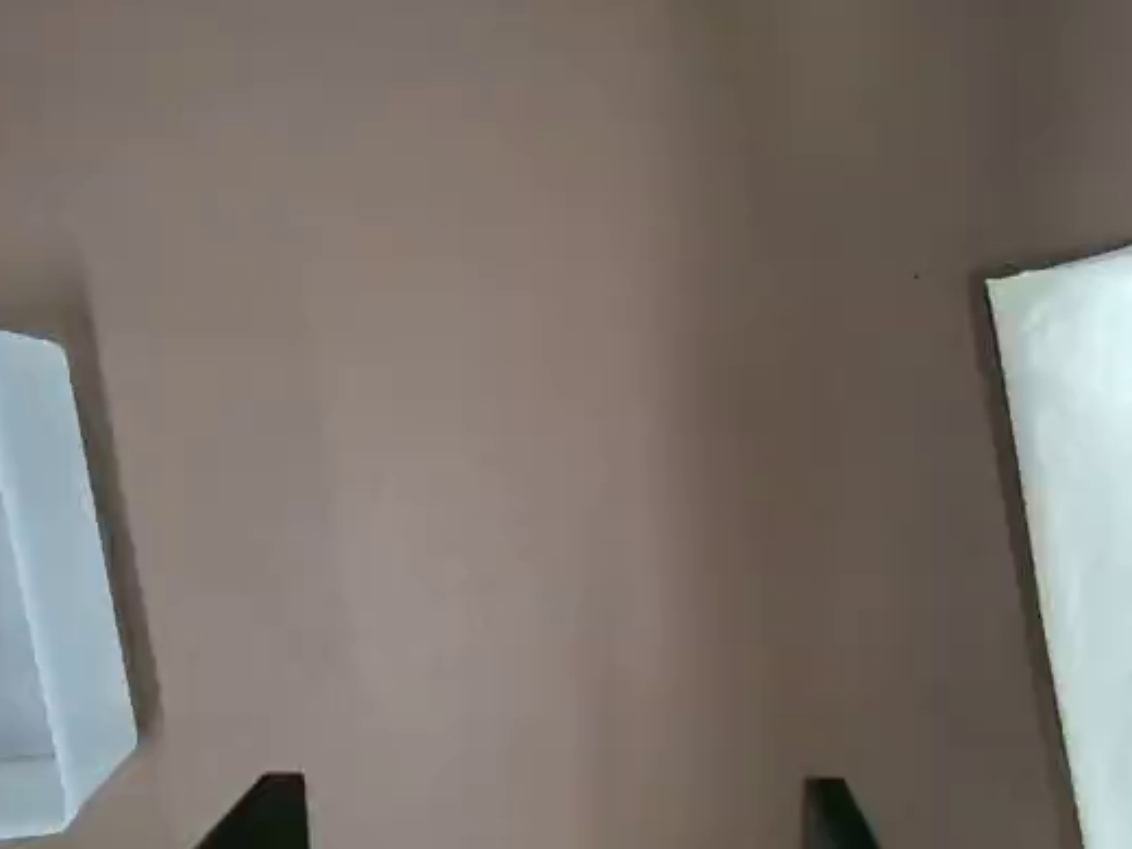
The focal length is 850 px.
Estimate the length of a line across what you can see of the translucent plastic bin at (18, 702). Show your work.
Actual size ≈ 31.4 cm
Edge pixels: (20, 336), (20, 834)
Size in the image = 834 - 336 = 498 px
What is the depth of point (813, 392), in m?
0.60
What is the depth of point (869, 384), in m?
0.60
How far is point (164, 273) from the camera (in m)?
0.58
